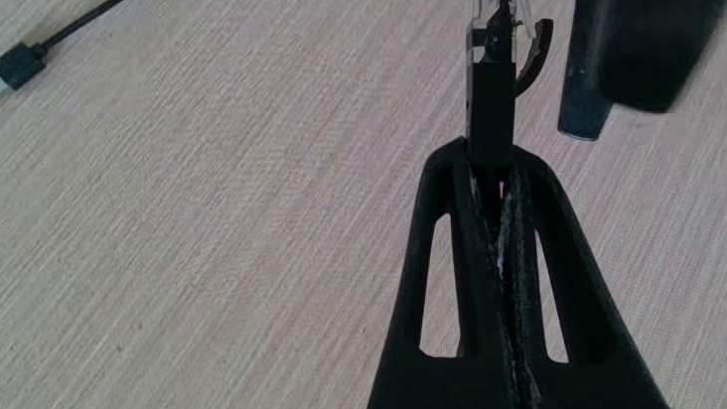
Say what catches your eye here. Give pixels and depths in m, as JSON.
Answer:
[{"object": "USB lead", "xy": [8, 74], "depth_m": 0.278}]

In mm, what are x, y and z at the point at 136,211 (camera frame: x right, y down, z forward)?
(-92, 3, 272)

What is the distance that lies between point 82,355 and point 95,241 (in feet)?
0.146

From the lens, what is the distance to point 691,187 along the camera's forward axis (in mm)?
290

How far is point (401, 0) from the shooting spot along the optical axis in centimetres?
30.6

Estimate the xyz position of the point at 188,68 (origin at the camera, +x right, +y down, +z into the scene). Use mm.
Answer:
(-77, -61, 291)

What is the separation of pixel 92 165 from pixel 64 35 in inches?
2.32

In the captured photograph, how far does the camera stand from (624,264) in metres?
0.279

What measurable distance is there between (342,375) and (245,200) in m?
0.083

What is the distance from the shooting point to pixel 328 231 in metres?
0.274

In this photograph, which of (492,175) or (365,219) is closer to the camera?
(492,175)

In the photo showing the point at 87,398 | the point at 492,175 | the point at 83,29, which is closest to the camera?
the point at 492,175

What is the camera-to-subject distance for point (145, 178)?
27.6 centimetres

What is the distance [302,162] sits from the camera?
0.281 m

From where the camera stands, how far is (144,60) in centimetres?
29.0

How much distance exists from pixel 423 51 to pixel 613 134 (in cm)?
9.9

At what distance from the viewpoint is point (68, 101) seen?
283mm

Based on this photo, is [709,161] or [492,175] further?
[709,161]
